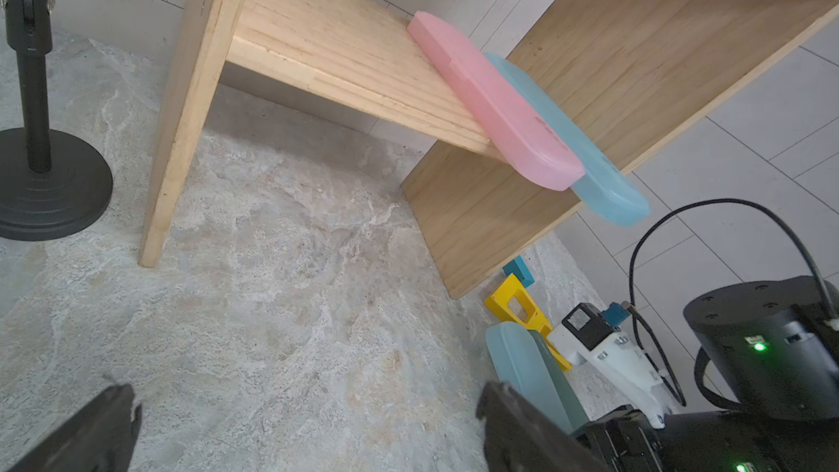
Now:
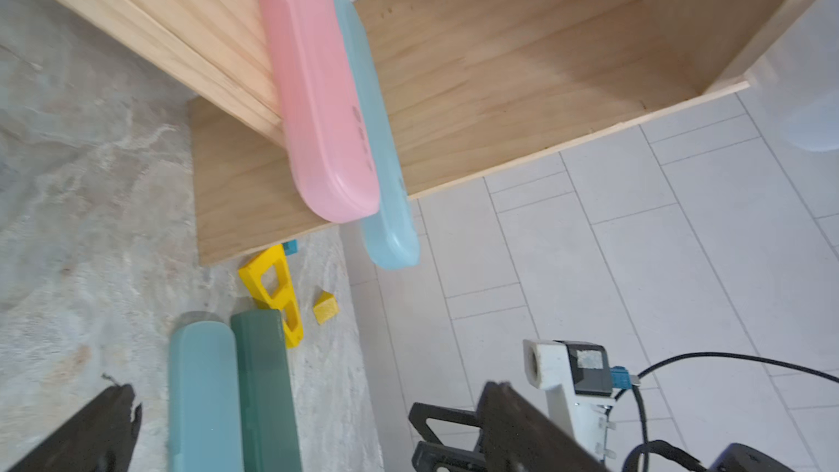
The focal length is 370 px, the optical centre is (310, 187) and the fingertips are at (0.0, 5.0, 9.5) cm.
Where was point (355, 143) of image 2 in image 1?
[546, 136]
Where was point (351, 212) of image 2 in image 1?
[565, 175]
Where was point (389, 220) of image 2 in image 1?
[601, 181]
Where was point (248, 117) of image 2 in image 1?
[470, 144]
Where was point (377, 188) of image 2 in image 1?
[577, 159]
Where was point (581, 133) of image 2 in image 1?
[779, 45]
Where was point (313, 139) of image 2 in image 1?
[516, 139]
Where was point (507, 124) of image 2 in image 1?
[692, 75]
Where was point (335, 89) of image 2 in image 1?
[517, 108]
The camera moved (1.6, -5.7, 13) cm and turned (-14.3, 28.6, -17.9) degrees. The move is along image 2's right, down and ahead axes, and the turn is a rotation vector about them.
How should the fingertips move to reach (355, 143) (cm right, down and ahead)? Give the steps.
Match in image 1: (546, 136)
Lens distortion: small
Without the rotation = (546, 136) rotated by (14.3, -28.6, 17.9) degrees = (359, 94)
Disparity in y = 94 - 143 = -49 px
Pixels from centre = 94 - 187 = -93 px
Depth = (focal length × move down - pixels from centre × move ahead) / disparity = (370 × (-5.7) - (-93) × 13) / (-49) = (-2109 - (-1209)) / (-49) = -900 / (-49) = 18.4 cm
Right of the camera ≈ 2.2 cm
Down from the camera ≈ -2.0 cm
Offset = (right, down, depth) - fingertips = (2.2, -2.0, 18.4) - (0.0, 5.0, 9.5) = (2.2, -7.0, 8.9) cm
Would closing now pinch that exact spot? no
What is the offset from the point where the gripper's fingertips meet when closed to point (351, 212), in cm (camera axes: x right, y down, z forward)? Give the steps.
Match in image 1: (565, 175)
Lens distortion: small
Without the rotation = (565, 175) rotated by (14.3, -28.6, 17.9) degrees = (359, 131)
Disparity in y = 131 - 212 = -81 px
Pixels from centre = 131 - 187 = -56 px
Depth = (focal length × move down - pixels from centre × move ahead) / disparity = (370 × (-5.7) - (-56) × 13) / (-81) = (-2109 - (-728)) / (-81) = -1381 / (-81) = 17.0 cm
Right of the camera = (x - centre x) × depth / focal length = (351 - 310) × 17.0 / 370 = 1.9 cm
Down from the camera = (y - centre y) × depth / focal length = (212 - 187) × 17.0 / 370 = 1.1 cm
Offset = (right, down, depth) - fingertips = (1.9, 1.1, 17.0) - (0.0, 5.0, 9.5) = (1.9, -3.9, 7.5) cm
Would closing now pinch that exact spot? no
